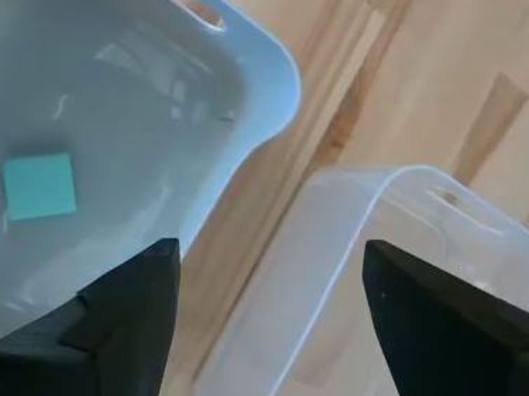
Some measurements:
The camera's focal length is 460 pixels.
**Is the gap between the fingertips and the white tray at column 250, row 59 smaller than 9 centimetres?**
No

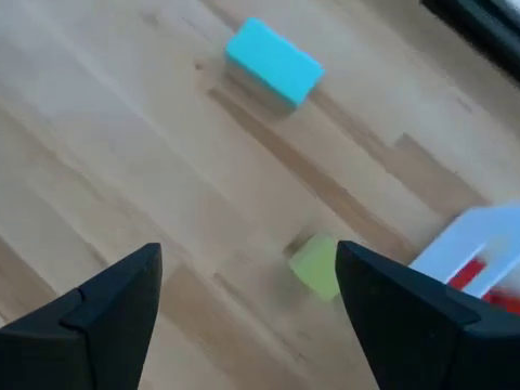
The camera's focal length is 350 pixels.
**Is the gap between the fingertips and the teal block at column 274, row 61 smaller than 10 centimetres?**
No

